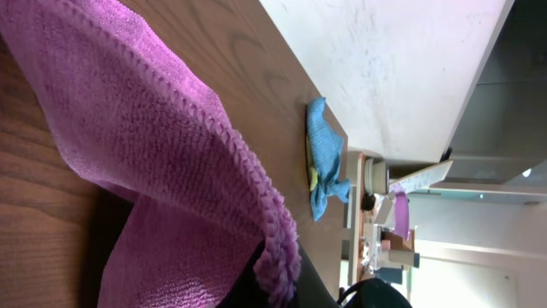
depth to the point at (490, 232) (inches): 96
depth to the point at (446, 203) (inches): 102
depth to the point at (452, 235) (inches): 100
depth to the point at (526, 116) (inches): 37
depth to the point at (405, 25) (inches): 20
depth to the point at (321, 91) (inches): 31
